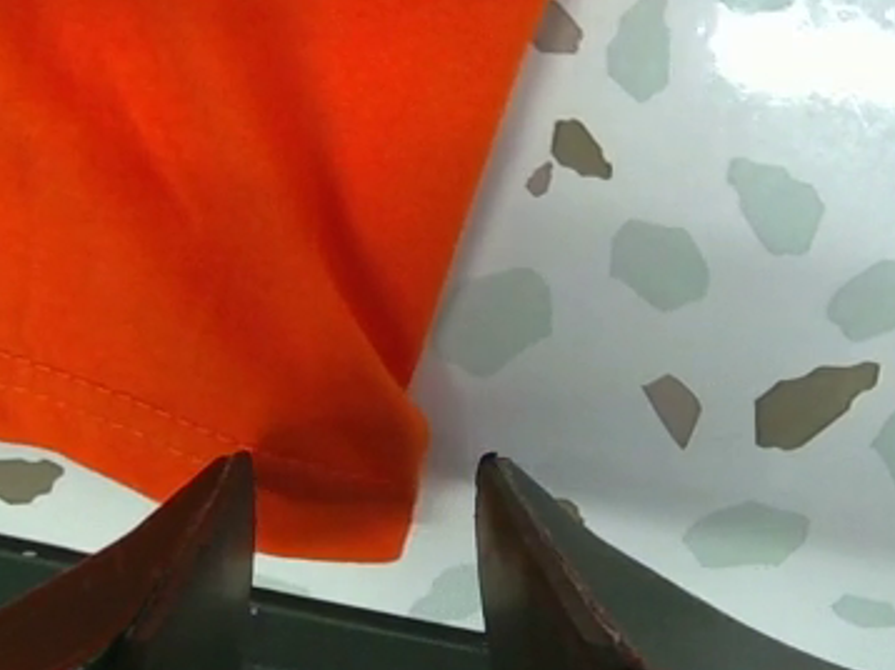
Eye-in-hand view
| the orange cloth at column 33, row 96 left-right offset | 45 mm left |
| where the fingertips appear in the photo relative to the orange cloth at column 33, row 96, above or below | below |
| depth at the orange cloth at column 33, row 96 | 133 mm |
